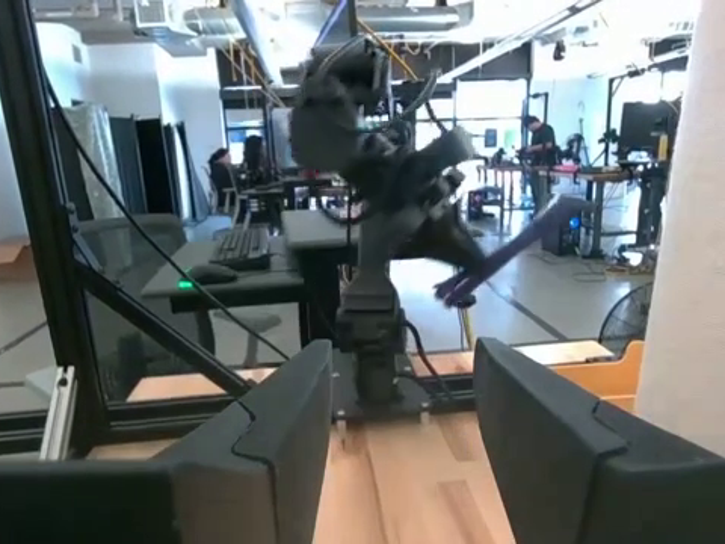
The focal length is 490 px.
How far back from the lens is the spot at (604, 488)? The camera sees the spot at (604, 488) at a depth of 6.0cm.
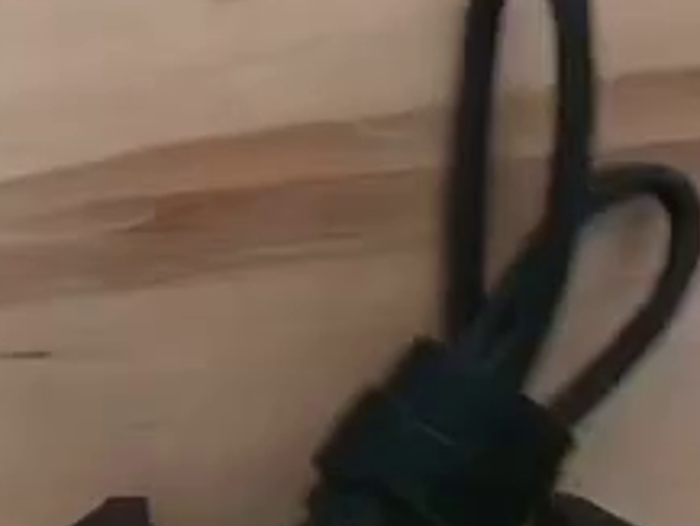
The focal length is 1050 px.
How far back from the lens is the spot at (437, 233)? The camera sees the spot at (437, 233) at a depth of 10.1cm.
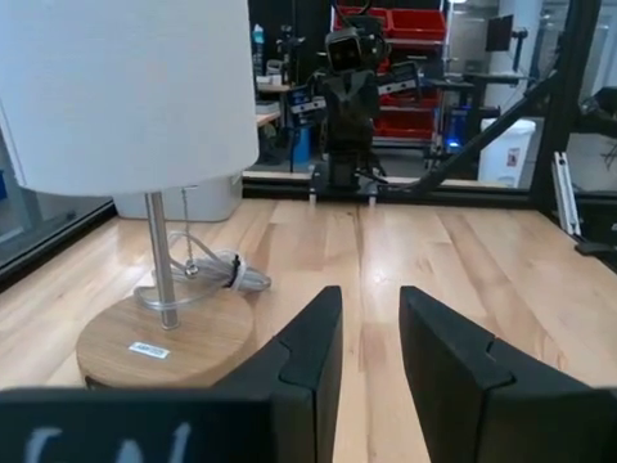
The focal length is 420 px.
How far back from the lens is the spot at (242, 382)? The camera sees the spot at (242, 382) at a depth of 6.1cm.
